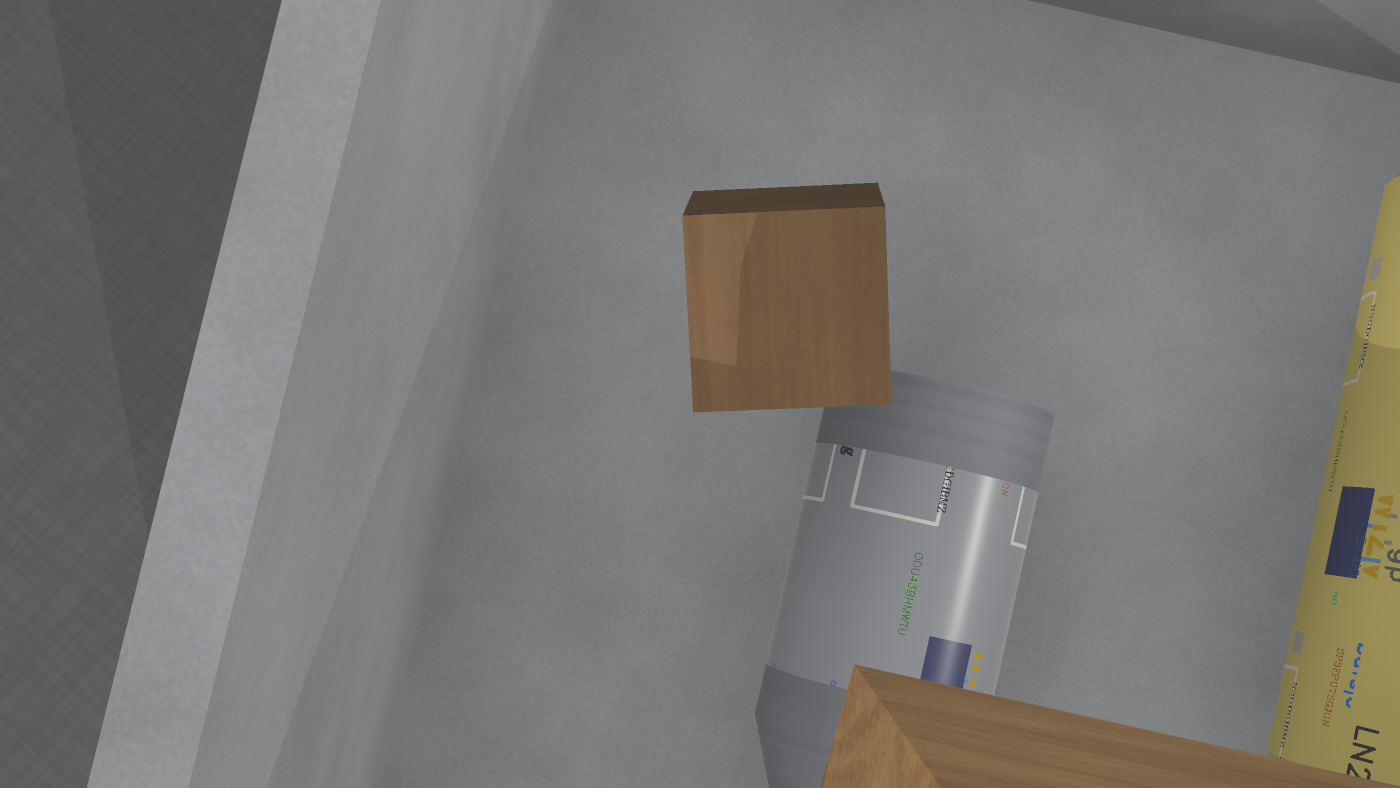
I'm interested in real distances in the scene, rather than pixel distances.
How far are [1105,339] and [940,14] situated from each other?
0.07 metres

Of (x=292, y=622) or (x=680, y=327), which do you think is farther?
(x=680, y=327)

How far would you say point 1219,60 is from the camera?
1.322ft

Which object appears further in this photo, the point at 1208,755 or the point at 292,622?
the point at 1208,755

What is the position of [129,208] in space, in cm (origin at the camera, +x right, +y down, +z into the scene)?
(-11.7, -3.8, 40.4)

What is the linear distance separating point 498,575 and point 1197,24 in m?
0.18

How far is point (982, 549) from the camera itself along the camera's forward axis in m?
0.36

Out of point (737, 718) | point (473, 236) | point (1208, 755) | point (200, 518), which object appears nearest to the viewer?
point (200, 518)

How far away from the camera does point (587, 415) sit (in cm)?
39.8

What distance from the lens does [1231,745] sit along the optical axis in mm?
394

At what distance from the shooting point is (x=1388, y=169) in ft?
1.32

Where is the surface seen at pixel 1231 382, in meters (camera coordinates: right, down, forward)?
(0.107, -0.002, 0.398)

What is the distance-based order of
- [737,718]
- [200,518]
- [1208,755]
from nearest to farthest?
1. [200,518]
2. [1208,755]
3. [737,718]

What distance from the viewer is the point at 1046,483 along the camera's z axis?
397 mm

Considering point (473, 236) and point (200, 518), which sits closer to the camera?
point (200, 518)

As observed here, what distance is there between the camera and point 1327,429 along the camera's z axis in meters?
0.40

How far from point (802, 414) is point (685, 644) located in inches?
2.04

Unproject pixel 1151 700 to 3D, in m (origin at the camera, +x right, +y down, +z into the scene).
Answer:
(0.090, 0.061, 0.394)

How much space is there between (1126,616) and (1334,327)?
0.07m

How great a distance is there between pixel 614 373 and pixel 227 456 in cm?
17.3

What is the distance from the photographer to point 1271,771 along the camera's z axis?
30.0 cm

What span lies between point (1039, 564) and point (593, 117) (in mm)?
128

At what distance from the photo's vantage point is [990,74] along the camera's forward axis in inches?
15.86
